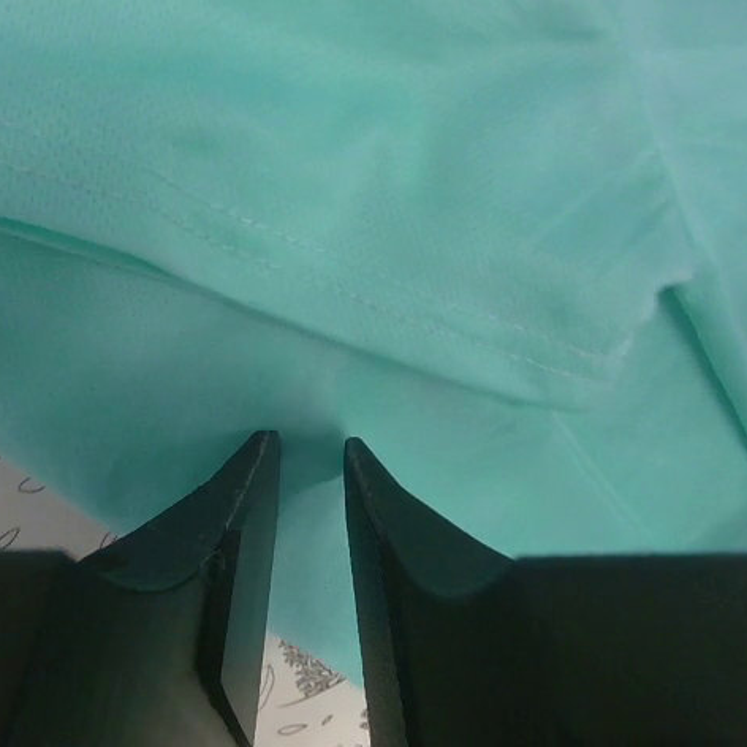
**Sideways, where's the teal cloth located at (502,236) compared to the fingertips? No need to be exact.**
Right by 5 cm.

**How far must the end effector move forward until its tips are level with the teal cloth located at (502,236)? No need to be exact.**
5 cm.

